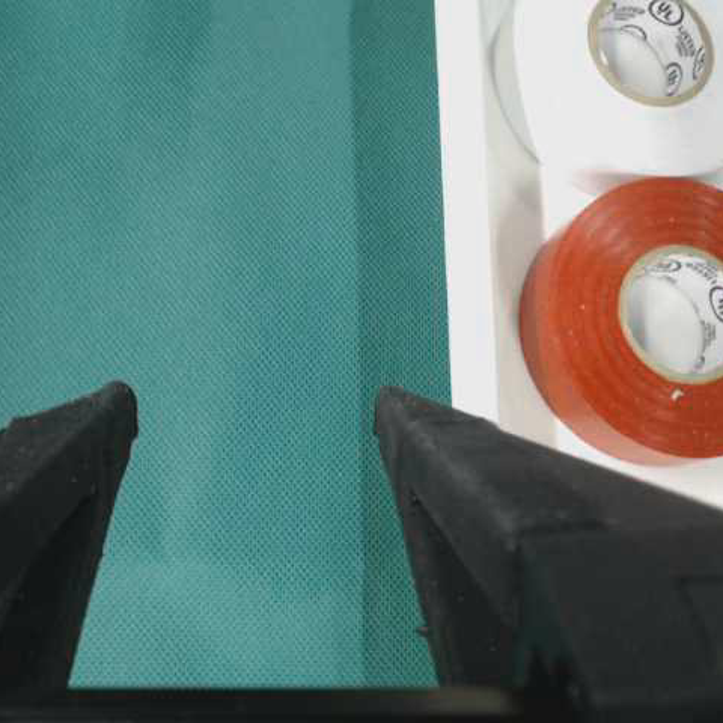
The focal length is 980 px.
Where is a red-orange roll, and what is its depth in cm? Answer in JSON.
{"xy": [686, 234], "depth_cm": 25.3}
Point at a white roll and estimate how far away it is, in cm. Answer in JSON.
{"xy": [625, 89], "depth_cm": 26.0}
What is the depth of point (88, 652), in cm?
23.1
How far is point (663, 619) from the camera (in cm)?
7.9
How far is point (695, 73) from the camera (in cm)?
27.0
